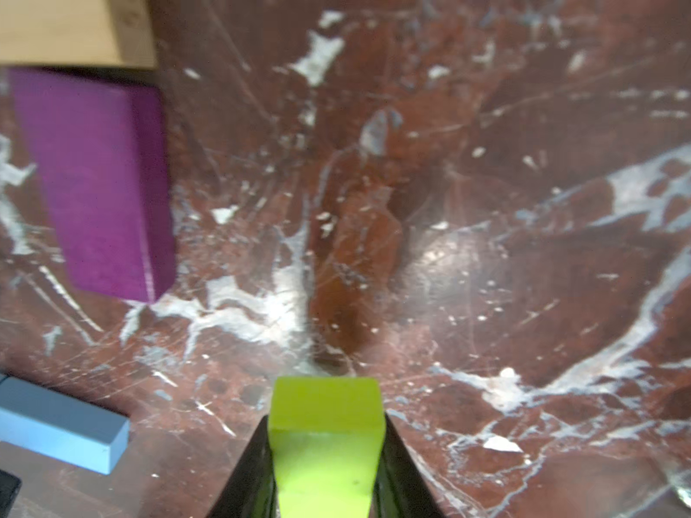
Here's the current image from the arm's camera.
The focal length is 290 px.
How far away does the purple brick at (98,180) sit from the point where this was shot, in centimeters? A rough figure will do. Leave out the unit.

8

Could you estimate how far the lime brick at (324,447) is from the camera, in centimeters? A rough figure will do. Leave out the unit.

7

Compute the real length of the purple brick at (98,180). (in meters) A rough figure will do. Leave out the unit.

0.06

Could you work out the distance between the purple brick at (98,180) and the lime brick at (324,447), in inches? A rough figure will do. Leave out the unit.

3

